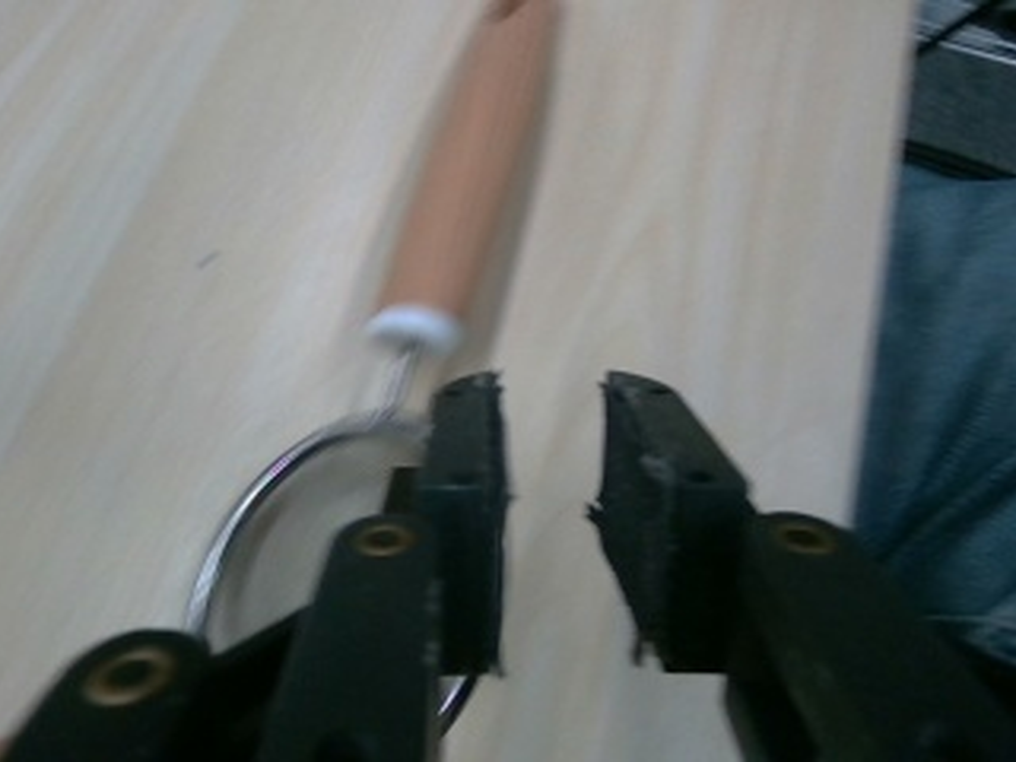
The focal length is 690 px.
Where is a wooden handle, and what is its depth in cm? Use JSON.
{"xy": [496, 87], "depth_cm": 23.1}
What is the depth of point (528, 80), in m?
0.238
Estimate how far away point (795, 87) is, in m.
0.273
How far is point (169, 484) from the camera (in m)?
0.197
